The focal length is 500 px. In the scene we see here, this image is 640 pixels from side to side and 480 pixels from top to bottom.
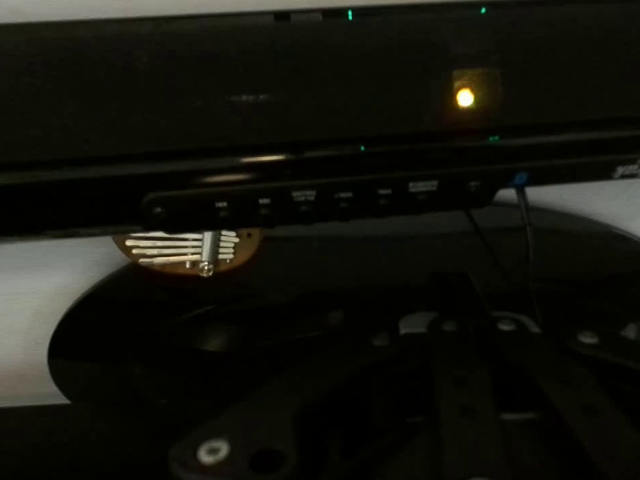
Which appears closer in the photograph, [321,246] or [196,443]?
[196,443]

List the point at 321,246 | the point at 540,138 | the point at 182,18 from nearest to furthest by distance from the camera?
the point at 540,138 → the point at 182,18 → the point at 321,246

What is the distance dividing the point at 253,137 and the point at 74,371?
0.212 m

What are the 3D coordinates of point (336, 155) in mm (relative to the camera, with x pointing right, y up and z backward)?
(5, 27, -156)

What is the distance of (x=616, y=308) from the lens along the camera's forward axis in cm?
29.3

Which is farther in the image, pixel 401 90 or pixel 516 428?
pixel 401 90

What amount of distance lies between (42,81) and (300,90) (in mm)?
81

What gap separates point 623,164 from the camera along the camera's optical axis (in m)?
0.157

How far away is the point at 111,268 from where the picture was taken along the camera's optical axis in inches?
10.71

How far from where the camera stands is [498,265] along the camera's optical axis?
0.274 m

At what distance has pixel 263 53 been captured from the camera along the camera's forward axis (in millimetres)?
168

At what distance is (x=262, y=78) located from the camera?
0.540 ft

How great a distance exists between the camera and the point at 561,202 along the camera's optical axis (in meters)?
0.261

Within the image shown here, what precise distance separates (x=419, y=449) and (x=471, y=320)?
4.9cm

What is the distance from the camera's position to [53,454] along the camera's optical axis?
24.8cm

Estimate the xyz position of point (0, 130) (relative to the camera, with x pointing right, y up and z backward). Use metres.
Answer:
(-0.097, 0.033, -0.160)

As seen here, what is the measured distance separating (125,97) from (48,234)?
0.051m

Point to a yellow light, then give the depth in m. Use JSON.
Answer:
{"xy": [465, 98], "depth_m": 0.160}
